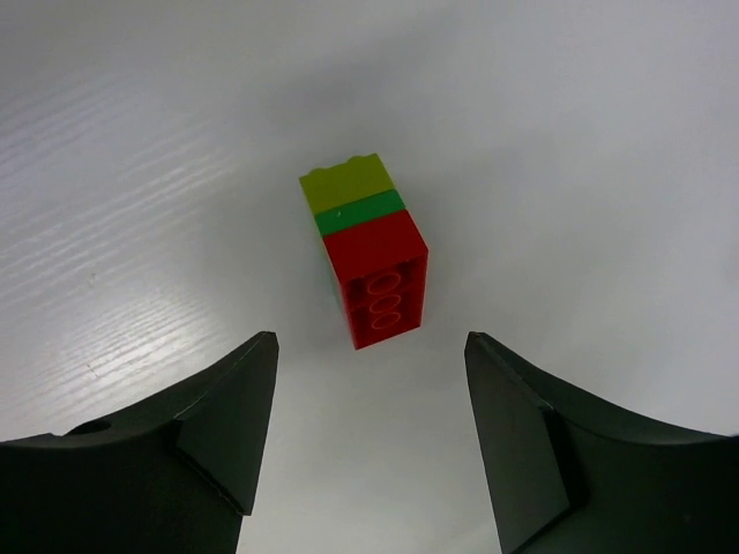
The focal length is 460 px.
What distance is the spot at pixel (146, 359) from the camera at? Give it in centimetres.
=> Close to 19.9 centimetres.
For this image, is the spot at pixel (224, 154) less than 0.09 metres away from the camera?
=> No
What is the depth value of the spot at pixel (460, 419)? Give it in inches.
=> Maybe 9.1 inches.
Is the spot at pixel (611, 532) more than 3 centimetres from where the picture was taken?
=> Yes
